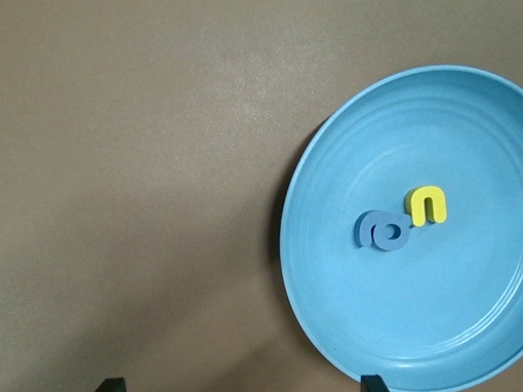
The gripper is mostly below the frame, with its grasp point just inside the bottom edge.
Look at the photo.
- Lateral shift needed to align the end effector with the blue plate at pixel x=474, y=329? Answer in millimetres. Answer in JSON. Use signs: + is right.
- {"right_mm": 149}
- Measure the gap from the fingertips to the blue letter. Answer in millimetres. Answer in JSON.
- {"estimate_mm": 133}
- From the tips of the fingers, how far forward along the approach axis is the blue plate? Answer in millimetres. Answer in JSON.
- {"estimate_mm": 99}
